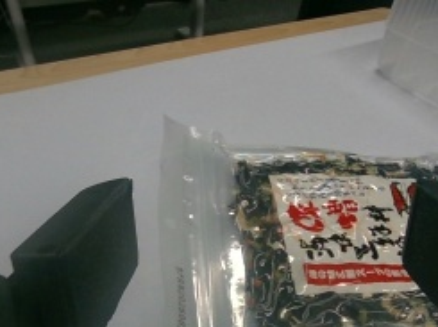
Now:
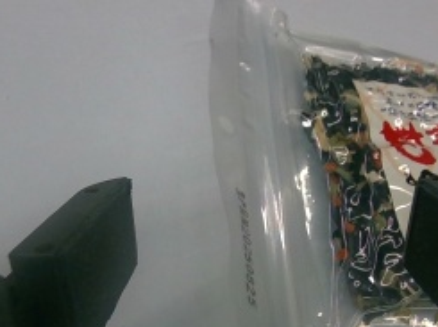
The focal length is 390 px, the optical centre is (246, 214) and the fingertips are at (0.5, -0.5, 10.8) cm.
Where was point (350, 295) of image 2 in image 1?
out of view
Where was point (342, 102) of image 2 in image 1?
[258, 194]
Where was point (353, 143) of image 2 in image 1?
[263, 223]
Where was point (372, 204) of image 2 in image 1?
[274, 265]
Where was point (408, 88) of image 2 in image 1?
[311, 175]
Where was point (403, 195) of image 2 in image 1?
[297, 256]
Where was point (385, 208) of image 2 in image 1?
[283, 266]
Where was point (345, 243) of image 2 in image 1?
[253, 294]
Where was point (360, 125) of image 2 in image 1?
[270, 209]
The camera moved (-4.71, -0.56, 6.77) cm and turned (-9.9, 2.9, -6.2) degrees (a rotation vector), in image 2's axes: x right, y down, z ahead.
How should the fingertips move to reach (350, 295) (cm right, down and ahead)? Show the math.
Match in image 1: out of view, so can't triangulate
Depth ≈ 13.6 cm
Right of the camera = (x - centre x) * depth / focal length = (350 - 246) * 13.6 / 390 = 3.6 cm
Down from the camera = (y - centre y) * depth / focal length = (295 - 214) * 13.6 / 390 = 2.8 cm
From the fingertips = (right, down, depth) - fingertips = (3.6, 2.8, 13.6) - (0.5, -0.5, 10.8) = (3.1, 3.3, 2.8) cm
If I closed now, would that point be between the fingertips? no
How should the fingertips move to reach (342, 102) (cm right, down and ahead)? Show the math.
Match in image 1: (258, 194)
Lens distortion: small
Without the rotation = (258, 194) rotated by (9.9, -2.9, 6.2) degrees = (244, 126)
Parallax in x = 244 - 342 = -98 px
Pixels from centre = 244 - 246 = -2 px
Depth = (focal length * move right - pixels from centre * move ahead) / parallax = (390 * (-4.71) - (-2) * 6.77) / (-98) = (-1836.9 - (-13.54)) / (-98) = -1823.36 / (-98) = 18.6 cm
Right of the camera = (x - centre x) * depth / focal length = (342 - 246) * 18.6 / 390 = 4.6 cm
Down from the camera = (y - centre y) * depth / focal length = (102 - 214) * 18.6 / 390 = -5.3 cm
From the fingertips = (right, down, depth) - fingertips = (4.6, -5.3, 18.6) - (0.5, -0.5, 10.8) = (4.1, -4.8, 7.8) cm
If I closed now, would that point be between the fingertips? no
